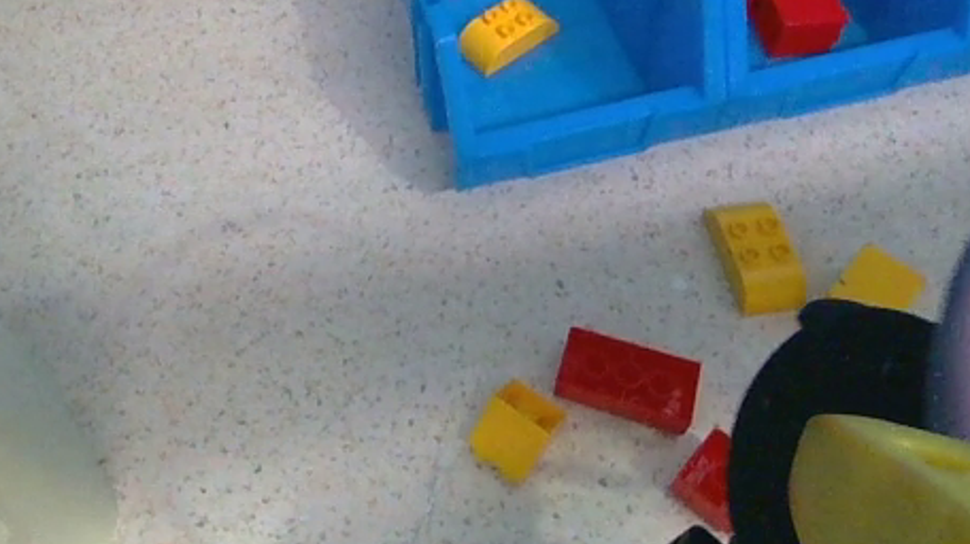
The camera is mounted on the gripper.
Which way in the image would the yellow brick at (877, 281) need to slide to cover the red lego at (626, 379), left or right?
Left.

If a perception system reported the small yellow lego at (762, 266)'s side relative to the gripper in the camera view without error, which side would it report, right or left?
Right.

In standard pixel coordinates, does the yellow brick at (877, 281) have a larger x-coordinate than the red lego at (626, 379)?
Yes.

If this photo were flipped top-to-bottom, on which side of centre would the small yellow lego at (762, 266) be: left or right?
Right.

